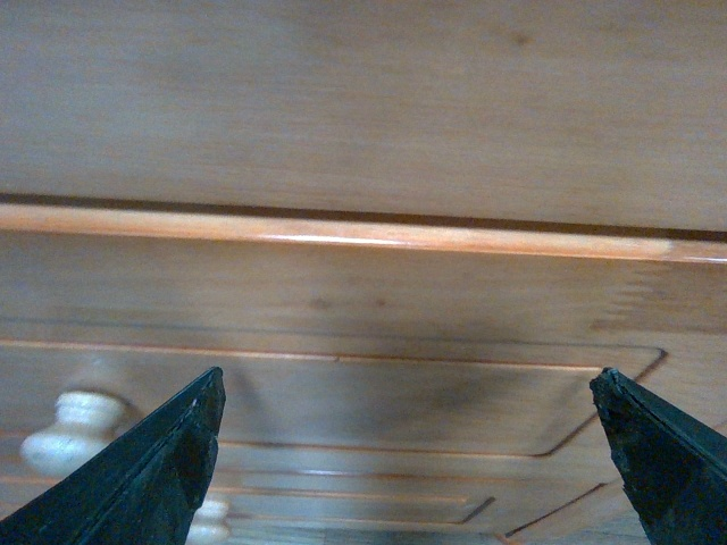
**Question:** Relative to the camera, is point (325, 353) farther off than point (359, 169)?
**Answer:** yes

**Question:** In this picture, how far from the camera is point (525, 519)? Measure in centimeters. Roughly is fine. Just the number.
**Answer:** 27

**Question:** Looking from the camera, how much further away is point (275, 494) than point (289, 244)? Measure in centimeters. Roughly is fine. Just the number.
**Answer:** 15

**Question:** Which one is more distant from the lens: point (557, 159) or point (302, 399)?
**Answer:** point (302, 399)

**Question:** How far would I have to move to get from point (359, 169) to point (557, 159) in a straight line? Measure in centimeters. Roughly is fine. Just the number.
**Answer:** 3

